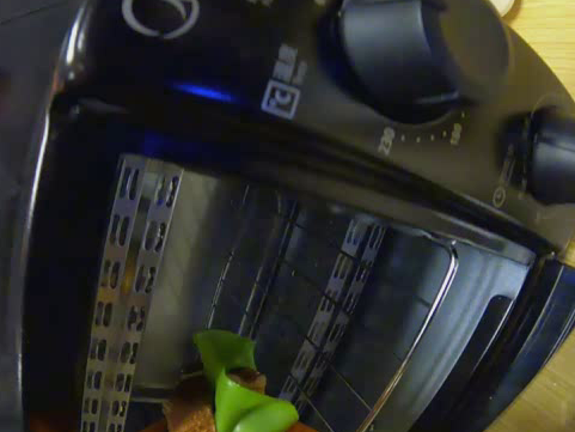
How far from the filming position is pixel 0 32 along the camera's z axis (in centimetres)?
34.4

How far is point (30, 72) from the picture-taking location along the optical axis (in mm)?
383

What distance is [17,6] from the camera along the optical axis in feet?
1.120

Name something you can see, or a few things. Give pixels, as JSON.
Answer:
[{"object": "rack", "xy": [322, 296]}, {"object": "open oven", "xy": [298, 176]}]

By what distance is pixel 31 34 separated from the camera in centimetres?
36.6

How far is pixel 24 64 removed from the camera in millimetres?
375
